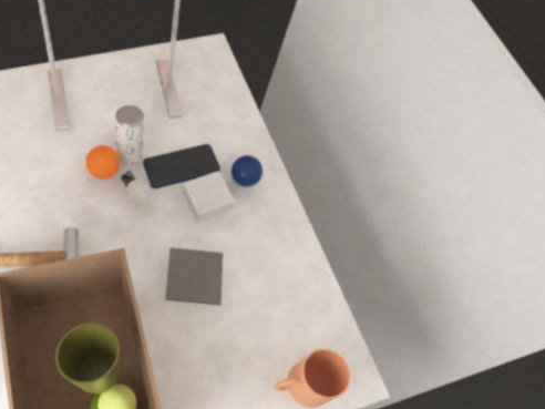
Prompt: the depth at the ball near 117,404?
A. 77.0 centimeters
B. 111.3 centimeters
Response: A

Prompt: Give me the range from the camera to the bulb near 136,190.
A. 103.7 centimeters
B. 502.5 centimeters
C. 175.4 centimeters
D. 296.9 centimeters
Response: A

Prompt: what depth is the spot at 131,361 at
A. 142.6 centimeters
B. 59.8 centimeters
C. 38.7 centimeters
D. 92.3 centimeters
Response: D

Prompt: camera to the spot at 177,299 distance pls
A. 23.6 centimeters
B. 48.4 centimeters
C. 98.9 centimeters
Response: C

Prompt: Which is closer: the spot at 78,315, the spot at 150,174?
A. the spot at 150,174
B. the spot at 78,315
Response: B

Prompt: Find the difference in distance from the camera, the spot at 105,75 versus the spot at 23,300.
A. 18.3 centimeters
B. 31.7 centimeters
C. 55.0 centimeters
Response: B

Prompt: what depth is the spot at 130,176 at
A. 173.2 centimeters
B. 105.8 centimeters
Response: B

Prompt: What distance is there between the ball near 117,404 and the bulb near 136,190?
A. 24.8 centimeters
B. 41.6 centimeters
C. 14.7 centimeters
D. 8.8 centimeters
Response: B

